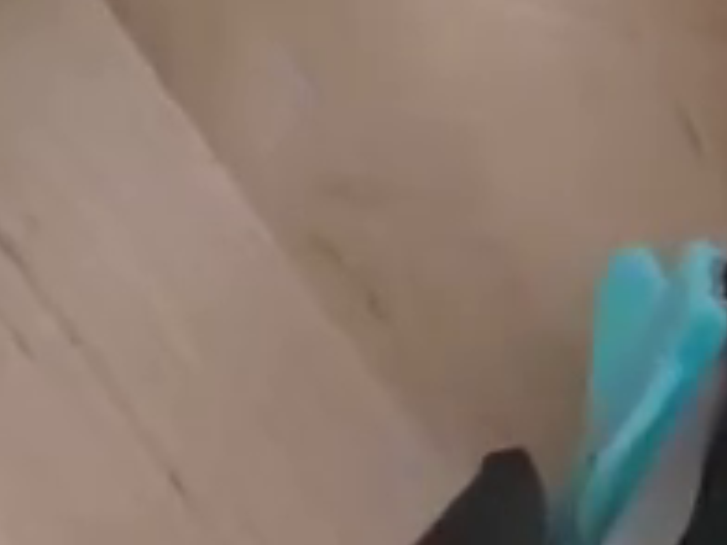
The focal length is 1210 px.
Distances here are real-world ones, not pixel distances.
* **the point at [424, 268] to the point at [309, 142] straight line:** 1.2 centimetres
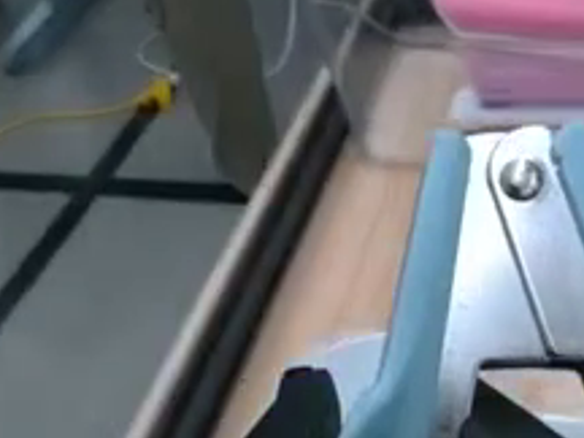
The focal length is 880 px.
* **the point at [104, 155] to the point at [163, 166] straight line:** 18.6 centimetres
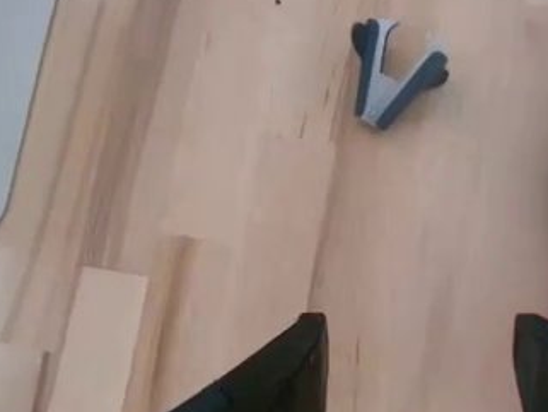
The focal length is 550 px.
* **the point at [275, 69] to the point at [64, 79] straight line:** 13.3 centimetres
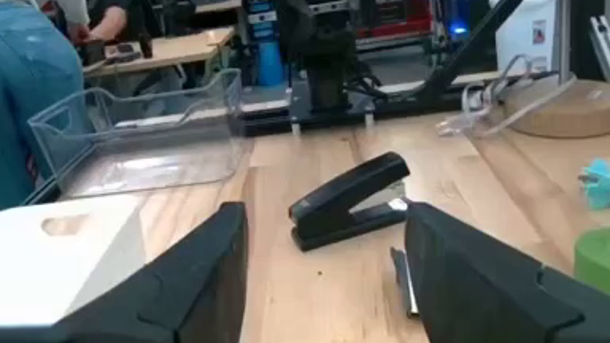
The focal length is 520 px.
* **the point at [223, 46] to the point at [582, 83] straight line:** 190.1 centimetres
